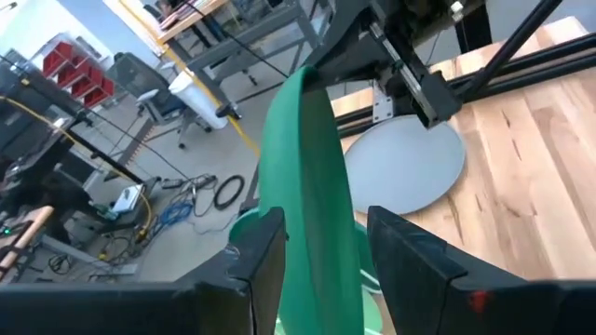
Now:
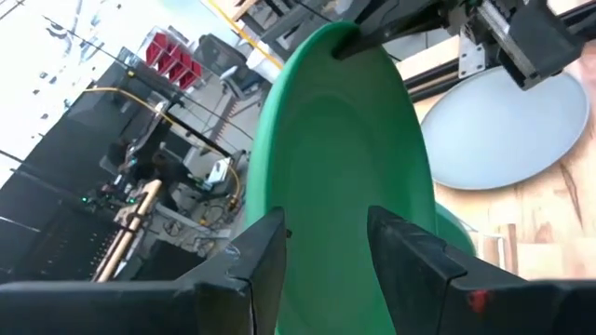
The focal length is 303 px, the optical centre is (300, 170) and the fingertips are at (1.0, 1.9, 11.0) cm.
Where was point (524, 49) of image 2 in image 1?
[430, 101]
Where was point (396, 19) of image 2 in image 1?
[345, 69]
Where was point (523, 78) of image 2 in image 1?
[428, 121]
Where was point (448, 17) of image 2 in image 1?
[380, 73]
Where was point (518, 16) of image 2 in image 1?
[425, 79]
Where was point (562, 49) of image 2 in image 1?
[451, 104]
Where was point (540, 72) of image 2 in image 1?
[439, 117]
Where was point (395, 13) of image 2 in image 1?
[344, 64]
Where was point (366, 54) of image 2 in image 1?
[313, 95]
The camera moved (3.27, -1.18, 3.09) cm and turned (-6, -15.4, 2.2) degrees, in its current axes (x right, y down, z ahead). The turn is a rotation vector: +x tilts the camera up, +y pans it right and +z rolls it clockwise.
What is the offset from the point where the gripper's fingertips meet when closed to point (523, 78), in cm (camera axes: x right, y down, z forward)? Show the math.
Match in image 1: (428, 121)
Lens distortion: small, but the point shifts too little to triangulate reliably
Depth ≈ 17.8 cm
Right of the camera ≈ 13.3 cm
Down from the camera ≈ -5.5 cm
From the fingertips = (right, down, depth) - fingertips = (13.3, -5.5, 17.8) - (1.0, 1.9, 11.0) = (12.3, -7.4, 6.8) cm
Between the fingers? no
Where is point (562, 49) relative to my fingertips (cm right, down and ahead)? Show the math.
Match in image 1: (451, 104)
Lens distortion: small, but the point shifts too little to triangulate reliably
Depth ≈ 13.7 cm
Right of the camera ≈ 12.0 cm
Down from the camera ≈ -5.6 cm
From the fingertips = (right, down, depth) - fingertips = (12.0, -5.6, 13.7) - (1.0, 1.9, 11.0) = (11.0, -7.5, 2.7) cm
Between the fingers? no
